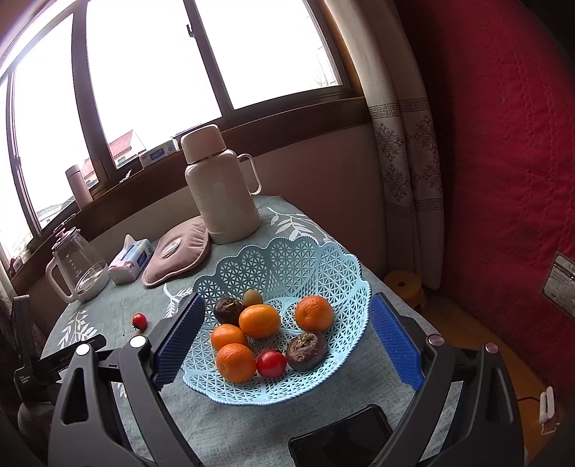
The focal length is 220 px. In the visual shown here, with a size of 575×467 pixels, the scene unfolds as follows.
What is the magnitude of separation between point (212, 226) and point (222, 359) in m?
0.336

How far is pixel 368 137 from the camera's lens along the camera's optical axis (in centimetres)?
79.3

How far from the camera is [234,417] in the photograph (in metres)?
0.151

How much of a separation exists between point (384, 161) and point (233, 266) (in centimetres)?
74.5

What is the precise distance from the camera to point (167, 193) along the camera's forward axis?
63.0 centimetres

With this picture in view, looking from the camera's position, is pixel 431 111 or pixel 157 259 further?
pixel 431 111

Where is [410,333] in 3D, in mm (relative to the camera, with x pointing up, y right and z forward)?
(-40, 51, 73)

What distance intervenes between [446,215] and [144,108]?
1.311 meters

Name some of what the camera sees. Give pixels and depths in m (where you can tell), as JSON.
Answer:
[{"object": "tomato", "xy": [271, 364], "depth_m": 0.178}, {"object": "light blue lattice basket", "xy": [334, 258], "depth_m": 0.251}, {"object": "dark phone", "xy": [345, 438]}]

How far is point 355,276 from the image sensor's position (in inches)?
8.41

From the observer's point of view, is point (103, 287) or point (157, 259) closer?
point (157, 259)

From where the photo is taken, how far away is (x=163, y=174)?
0.605m

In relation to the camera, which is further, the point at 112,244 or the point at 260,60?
the point at 260,60

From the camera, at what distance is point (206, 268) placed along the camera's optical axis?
0.392 m

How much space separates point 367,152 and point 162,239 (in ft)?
2.654

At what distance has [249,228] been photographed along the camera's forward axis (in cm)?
47.2

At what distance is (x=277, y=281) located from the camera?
295mm

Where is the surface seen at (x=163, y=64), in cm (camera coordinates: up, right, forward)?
(66.9, -47.5, 56.5)
